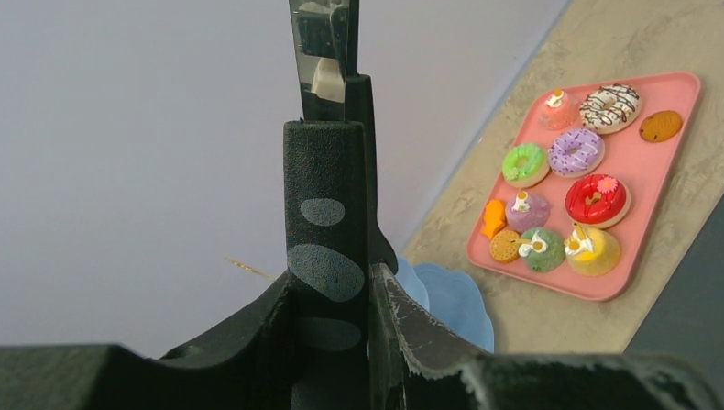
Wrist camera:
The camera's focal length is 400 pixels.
point (448,172) distance to camera ... 74 cm
lens-to-pink tray at pixel (672,101) distance ... 47 cm
greater camera distance (point (516,190), point (572,269)) ... Point (516,190)
point (564,314) depth ... 45 cm
